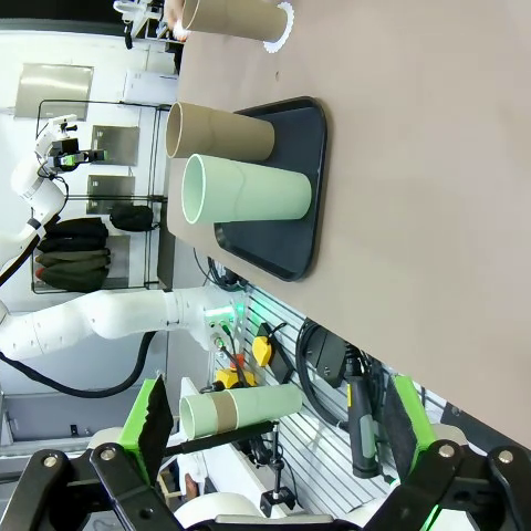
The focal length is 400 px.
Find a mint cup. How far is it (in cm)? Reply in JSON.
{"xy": [225, 190], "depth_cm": 45.9}
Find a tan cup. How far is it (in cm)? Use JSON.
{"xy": [200, 129], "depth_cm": 54.2}
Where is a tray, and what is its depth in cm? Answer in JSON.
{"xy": [279, 248], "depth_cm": 61.0}
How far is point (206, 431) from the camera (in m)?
0.716
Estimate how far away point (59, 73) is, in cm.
340.8
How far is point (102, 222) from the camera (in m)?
3.972
